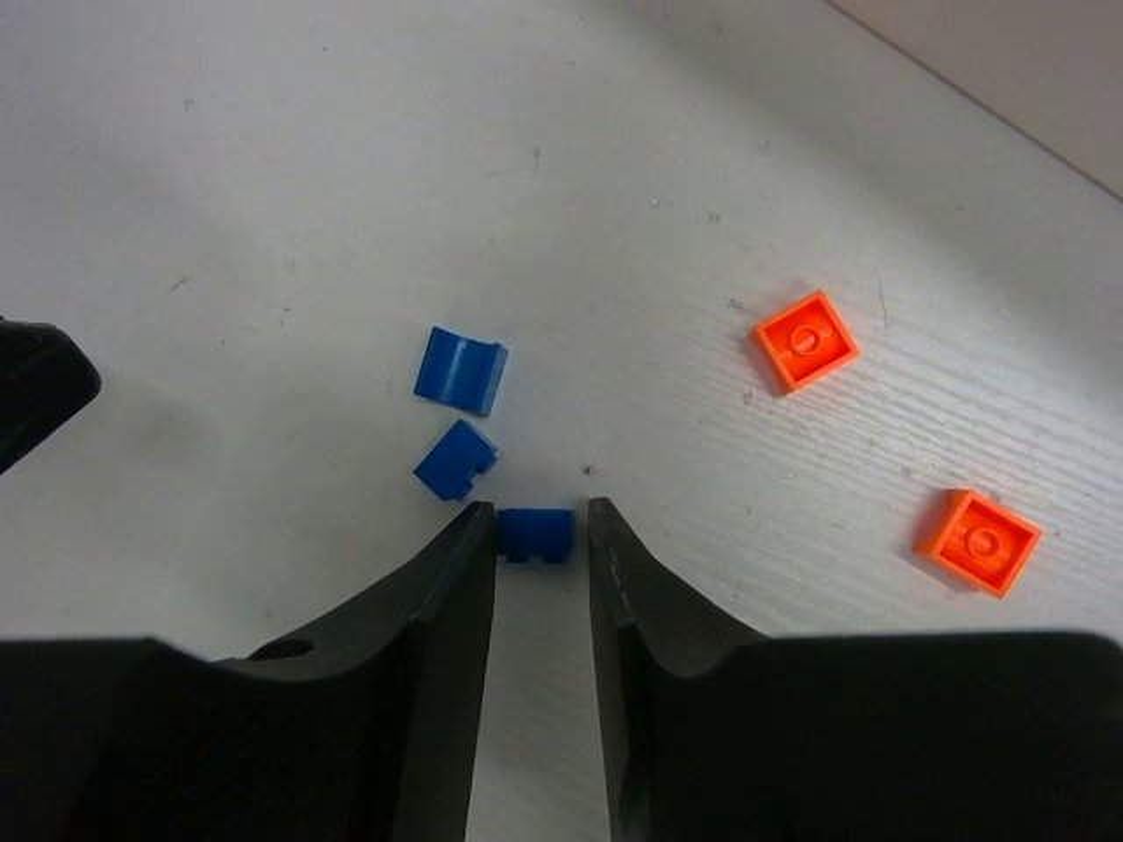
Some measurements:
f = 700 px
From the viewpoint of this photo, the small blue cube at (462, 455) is 0.150 m away.
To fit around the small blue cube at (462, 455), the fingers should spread 0.011 m.
